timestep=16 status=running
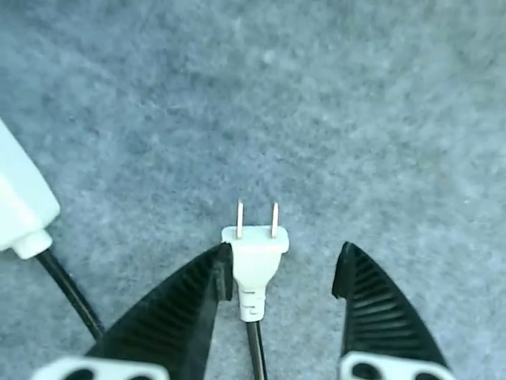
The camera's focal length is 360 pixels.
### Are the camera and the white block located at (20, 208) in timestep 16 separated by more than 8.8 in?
no

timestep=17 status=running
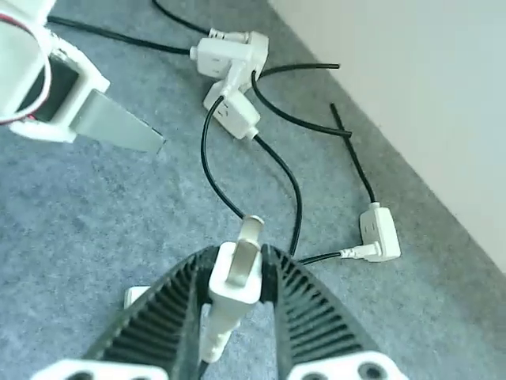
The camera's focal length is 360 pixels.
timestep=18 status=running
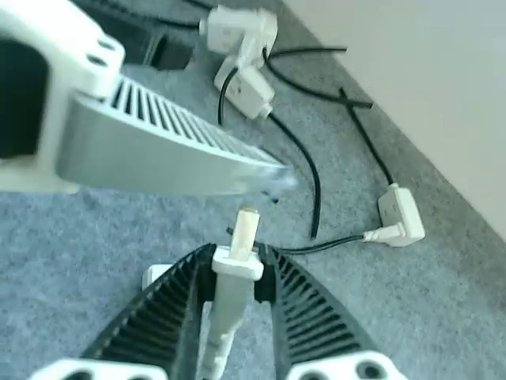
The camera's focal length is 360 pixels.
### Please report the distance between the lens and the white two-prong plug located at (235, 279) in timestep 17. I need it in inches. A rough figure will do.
4

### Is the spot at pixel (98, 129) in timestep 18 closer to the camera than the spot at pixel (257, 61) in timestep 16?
yes

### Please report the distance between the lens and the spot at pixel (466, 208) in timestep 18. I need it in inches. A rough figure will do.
17

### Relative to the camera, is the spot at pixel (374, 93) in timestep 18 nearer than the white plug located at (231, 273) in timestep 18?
no

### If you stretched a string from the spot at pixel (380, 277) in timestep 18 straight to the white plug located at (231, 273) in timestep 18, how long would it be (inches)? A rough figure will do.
9

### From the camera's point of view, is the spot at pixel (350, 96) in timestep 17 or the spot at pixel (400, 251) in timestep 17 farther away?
spot at pixel (350, 96) in timestep 17

